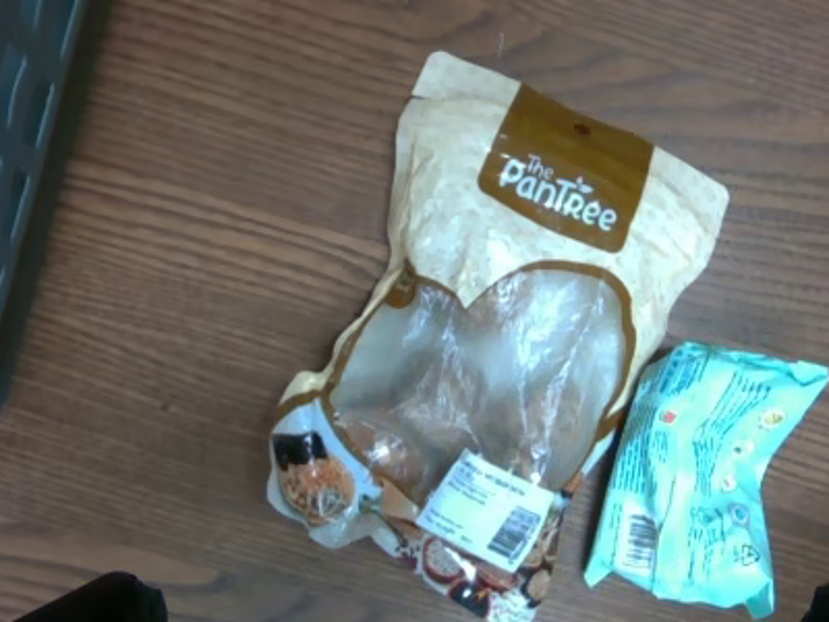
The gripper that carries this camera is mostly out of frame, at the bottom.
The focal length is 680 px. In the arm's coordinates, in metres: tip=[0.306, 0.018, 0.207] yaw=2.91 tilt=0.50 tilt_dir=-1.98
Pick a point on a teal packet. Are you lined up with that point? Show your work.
Teal packet: at (720, 405)
Where the gripper would land: (431, 473)
Gap right in the image ≈ 0.123 m
Gap up in the image ≈ 0.029 m
Image right, in the arm's axes = (cos(yaw), sin(yaw)) = (cos(2.91), sin(2.91)) = (-0.973, 0.230)
Image up, in the arm's axes = (-sin(yaw), cos(yaw)) = (-0.230, -0.973)
Move = gap right · image right + gap up · image up = 0.123 · (-0.973, 0.230) + 0.029 · (-0.230, -0.973) = (-0.126, 0.000) m
Target = tip + move = (0.306, 0.018) + (-0.126, 0.000) = (0.180, 0.018) m
Length of the move = √((-0.126)² + 0.000²) = 0.126 m
Lined up (within 0.02 m)? 0.126 ≥ 0.02, so no
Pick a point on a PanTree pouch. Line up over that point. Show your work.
PanTree pouch: at (440, 436)
Where the gripper would land: (431, 473)
Gap right in the image ≈ 0.004 m
Gap up in the image ≈ 0.015 m
Image right, in the arm's axes = (cos(yaw), sin(yaw)) = (cos(2.91), sin(2.91)) = (-0.973, 0.230)
Image up, in the arm's axes = (-sin(yaw), cos(yaw)) = (-0.230, -0.973)
Move = gap right · image right + gap up · image up = 0.004 · (-0.973, 0.230) + 0.015 · (-0.230, -0.973) = (-0.007, -0.014) m
Target = tip + move = (0.306, 0.018) + (-0.007, -0.014) = (0.299, 0.004) m
Length of the move = √((-0.007)² + (-0.014)²) = 0.016 m
Lined up to begin with (within 0.02 m)? 0.016 < 0.02, so yes
